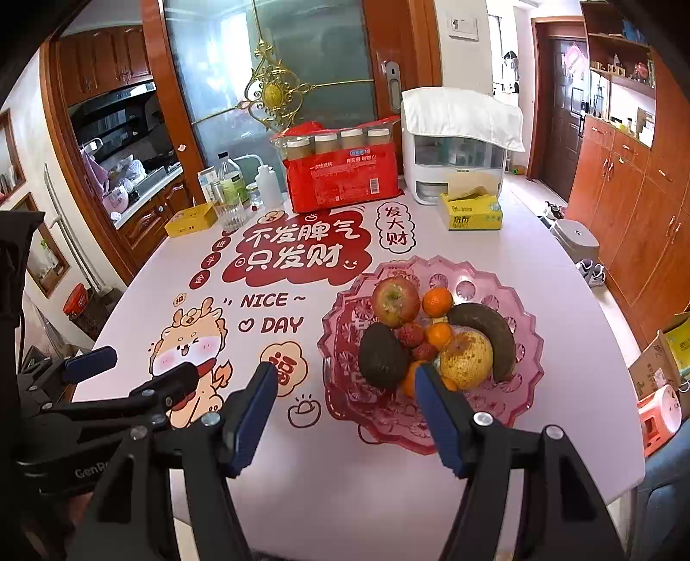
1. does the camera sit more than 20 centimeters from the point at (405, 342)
Yes
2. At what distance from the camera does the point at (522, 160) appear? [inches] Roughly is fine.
It's about 94 inches away.
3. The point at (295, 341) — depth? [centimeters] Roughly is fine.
The point at (295, 341) sits about 39 centimeters away.
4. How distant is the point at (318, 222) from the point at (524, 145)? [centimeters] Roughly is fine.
Looks like 323 centimeters.
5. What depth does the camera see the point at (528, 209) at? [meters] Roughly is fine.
Around 0.57 meters.
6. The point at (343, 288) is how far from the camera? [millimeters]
The camera is 454 millimeters from the point at (343, 288).
